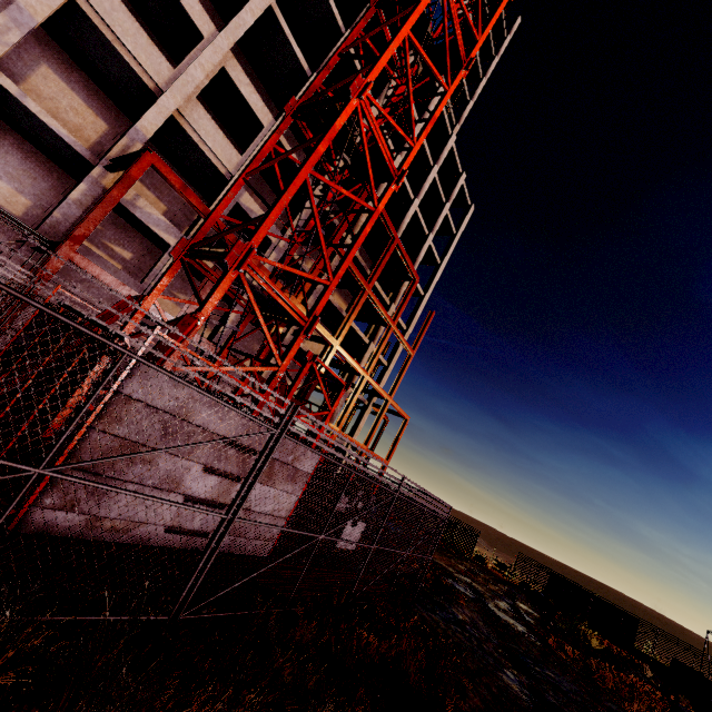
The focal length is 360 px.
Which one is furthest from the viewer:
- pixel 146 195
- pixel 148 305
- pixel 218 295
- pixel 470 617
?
pixel 146 195

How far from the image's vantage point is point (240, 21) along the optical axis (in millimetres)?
16156

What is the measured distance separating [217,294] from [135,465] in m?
3.25

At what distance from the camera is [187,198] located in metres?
12.5

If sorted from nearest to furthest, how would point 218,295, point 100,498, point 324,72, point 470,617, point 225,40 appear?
1. point 100,498
2. point 218,295
3. point 324,72
4. point 470,617
5. point 225,40

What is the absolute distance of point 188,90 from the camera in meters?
15.2

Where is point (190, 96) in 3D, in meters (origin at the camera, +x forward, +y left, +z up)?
(15.45, 7.17, 11.28)

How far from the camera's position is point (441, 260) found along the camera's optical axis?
35.9m

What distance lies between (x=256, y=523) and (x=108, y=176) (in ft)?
50.5

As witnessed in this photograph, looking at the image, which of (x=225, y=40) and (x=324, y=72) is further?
(x=225, y=40)

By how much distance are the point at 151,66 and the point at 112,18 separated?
1.60m

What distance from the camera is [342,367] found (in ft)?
81.0

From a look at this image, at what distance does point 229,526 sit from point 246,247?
497cm

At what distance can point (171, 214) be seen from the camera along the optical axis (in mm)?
19609

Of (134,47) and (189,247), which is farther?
(134,47)

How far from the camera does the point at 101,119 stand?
16453 mm

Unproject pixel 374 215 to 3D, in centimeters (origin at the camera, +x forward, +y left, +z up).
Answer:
(956, -49, 378)

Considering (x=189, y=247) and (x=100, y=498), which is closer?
(x=100, y=498)

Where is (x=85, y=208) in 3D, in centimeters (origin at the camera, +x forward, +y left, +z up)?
(1348, 1025, 558)

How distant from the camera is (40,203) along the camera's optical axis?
15.5 meters

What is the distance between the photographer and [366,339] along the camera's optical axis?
29.4 metres

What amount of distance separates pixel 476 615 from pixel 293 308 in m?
12.2

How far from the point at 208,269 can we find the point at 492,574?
3428cm
